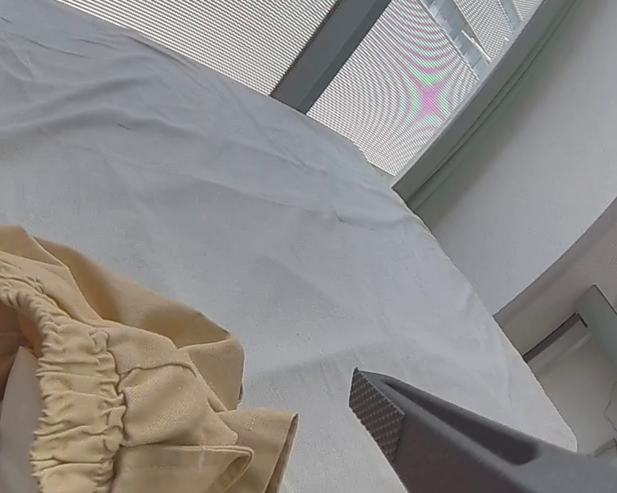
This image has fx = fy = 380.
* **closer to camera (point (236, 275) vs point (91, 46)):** point (236, 275)
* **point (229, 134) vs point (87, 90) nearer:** point (87, 90)
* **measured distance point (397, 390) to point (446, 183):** 227.8 centimetres
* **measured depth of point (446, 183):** 220.6 centimetres
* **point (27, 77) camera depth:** 37.0 centimetres
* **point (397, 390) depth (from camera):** 9.7 centimetres
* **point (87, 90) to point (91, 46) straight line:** 23.2 centimetres
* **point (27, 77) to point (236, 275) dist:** 38.6 centimetres
